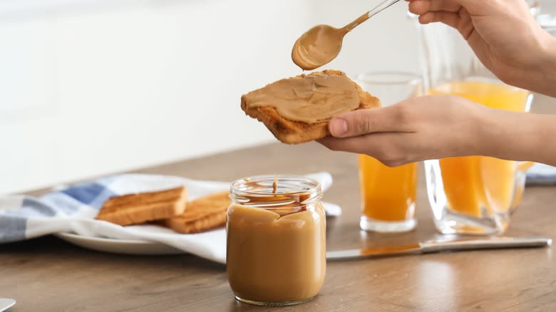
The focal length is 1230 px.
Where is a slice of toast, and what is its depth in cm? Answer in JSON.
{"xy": [299, 127], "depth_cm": 100.0}
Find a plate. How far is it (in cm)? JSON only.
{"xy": [118, 246], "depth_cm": 110.3}
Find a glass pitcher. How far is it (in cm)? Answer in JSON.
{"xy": [470, 177], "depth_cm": 117.7}
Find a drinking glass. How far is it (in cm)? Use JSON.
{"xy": [381, 177], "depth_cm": 119.1}
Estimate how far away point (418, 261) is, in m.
1.09
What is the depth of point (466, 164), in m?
1.18
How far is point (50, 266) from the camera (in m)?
1.10
